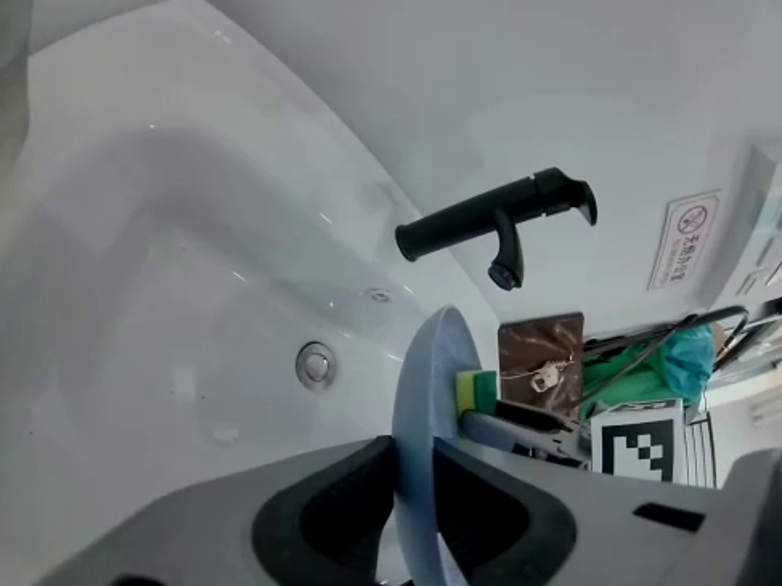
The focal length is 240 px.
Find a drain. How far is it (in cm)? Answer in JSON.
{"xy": [315, 362], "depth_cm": 29.1}
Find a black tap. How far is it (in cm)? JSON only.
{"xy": [546, 193], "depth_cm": 18.3}
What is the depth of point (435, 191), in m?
0.304
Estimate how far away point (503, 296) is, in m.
0.503
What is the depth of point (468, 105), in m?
0.204
